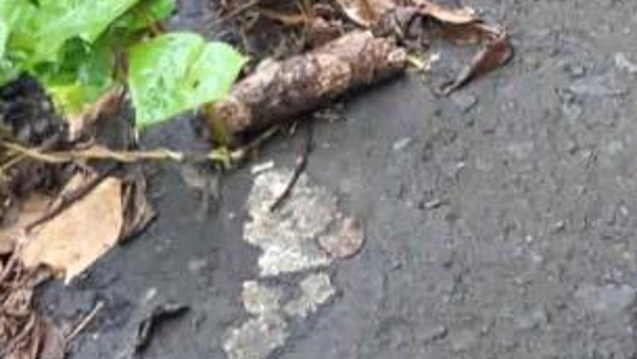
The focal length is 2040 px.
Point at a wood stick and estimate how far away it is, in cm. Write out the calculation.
Pixel: (305, 84)
Edge pixels: (209, 122), (399, 46)
Span in the image = √((399 − 209)² + (122 − 46)²) = 205 px
Real span ≈ 19.5 cm
Depth = focal length × real span ÷ span in the image = 2040 × 19.5 ÷ 205 = 194.0 cm
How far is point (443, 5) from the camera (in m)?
2.018
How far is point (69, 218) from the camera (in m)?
1.970
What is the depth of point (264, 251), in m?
1.857
